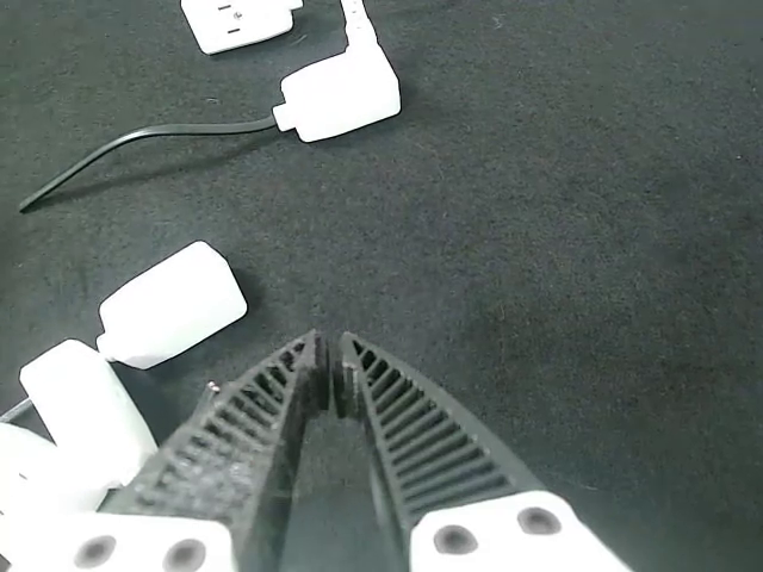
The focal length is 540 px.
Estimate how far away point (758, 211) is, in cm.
20.7
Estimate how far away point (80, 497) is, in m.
0.17
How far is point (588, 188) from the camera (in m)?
0.22
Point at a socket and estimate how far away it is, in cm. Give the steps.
Position in the image: (173, 304)
Edge pixels: (143, 273), (188, 348)
Apparent size = sqrt((188 - 143)**2 + (348 - 273)**2) = 87 px
True size ~ 3.3 cm
Distance from the camera = focal length * true size / apparent size = 540 * 3.3 / 87 = 20.5 cm
